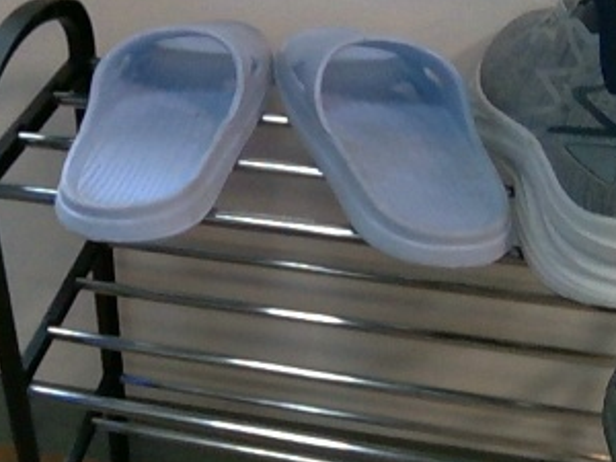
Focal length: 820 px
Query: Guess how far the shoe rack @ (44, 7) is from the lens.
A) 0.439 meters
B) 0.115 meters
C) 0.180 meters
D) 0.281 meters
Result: A
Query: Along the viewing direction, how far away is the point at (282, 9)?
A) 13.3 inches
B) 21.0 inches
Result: B
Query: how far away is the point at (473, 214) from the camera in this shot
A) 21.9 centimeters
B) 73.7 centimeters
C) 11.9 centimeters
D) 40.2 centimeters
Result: D
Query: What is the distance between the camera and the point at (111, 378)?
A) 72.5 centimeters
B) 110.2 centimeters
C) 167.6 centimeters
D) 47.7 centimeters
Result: A
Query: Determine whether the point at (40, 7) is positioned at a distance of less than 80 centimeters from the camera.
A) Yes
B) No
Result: A
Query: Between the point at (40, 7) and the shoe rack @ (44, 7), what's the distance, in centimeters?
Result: 0.3 centimeters
